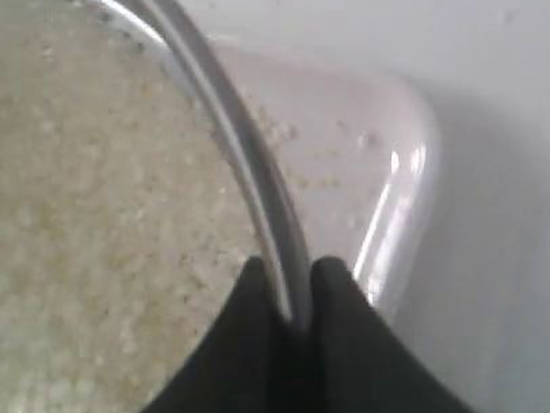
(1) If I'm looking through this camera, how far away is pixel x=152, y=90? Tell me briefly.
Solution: About 0.143 meters.
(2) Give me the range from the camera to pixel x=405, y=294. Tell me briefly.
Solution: It's about 0.191 meters away.
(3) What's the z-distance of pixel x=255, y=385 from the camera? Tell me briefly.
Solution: The camera is 0.084 meters from pixel x=255, y=385.
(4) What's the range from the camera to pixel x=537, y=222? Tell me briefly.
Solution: Estimated at 0.187 meters.
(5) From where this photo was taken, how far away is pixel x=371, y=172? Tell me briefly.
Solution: Roughly 0.198 meters.
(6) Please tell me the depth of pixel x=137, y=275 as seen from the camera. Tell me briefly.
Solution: I'd say 0.137 meters.
